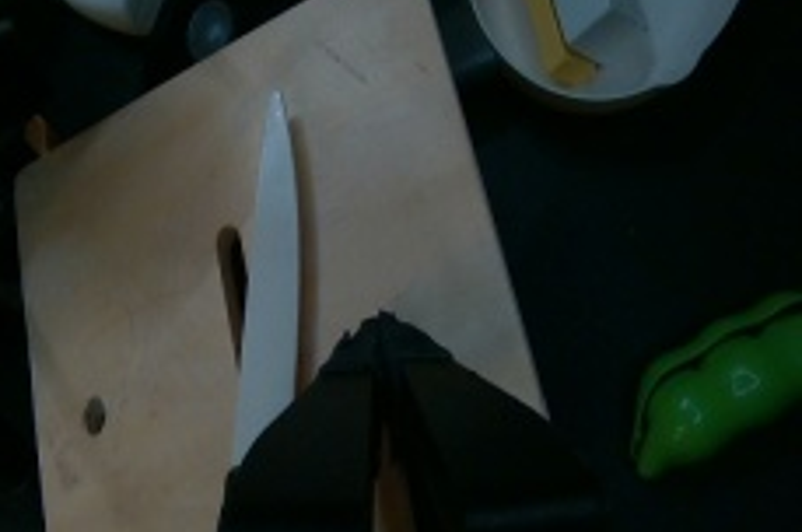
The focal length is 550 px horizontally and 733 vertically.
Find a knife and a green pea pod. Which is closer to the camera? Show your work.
Knife: pixel (267, 379), depth ≈ 14.5 cm
Green pea pod: pixel (744, 372), depth ≈ 18.7 cm
Compare the depths: 14.5 < 18.7
Closer to the camera: knife
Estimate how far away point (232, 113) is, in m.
0.166
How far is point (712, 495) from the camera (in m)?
0.207
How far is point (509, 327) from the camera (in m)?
0.135
